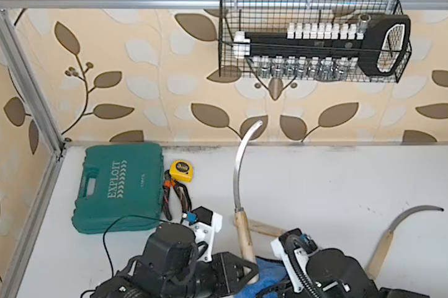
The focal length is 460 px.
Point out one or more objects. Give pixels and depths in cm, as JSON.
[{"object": "yellow tape measure", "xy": [181, 170], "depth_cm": 114.6}]
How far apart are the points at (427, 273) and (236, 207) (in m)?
0.46
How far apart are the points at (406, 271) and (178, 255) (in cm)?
57.6
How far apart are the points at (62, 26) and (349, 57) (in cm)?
62.3
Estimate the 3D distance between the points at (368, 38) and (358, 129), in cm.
41.4
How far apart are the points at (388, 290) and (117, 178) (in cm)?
70.4
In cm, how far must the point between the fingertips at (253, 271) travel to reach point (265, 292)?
4.6
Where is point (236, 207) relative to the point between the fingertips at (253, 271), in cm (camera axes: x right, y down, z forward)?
-2.9, -11.0, 3.3
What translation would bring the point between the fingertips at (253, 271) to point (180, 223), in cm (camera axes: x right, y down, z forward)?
-10.7, -9.3, -13.2
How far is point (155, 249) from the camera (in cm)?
60.8
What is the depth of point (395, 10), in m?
0.93
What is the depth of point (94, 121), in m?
1.21
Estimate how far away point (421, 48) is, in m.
1.04
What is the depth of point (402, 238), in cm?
104.9
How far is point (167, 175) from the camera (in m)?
1.14
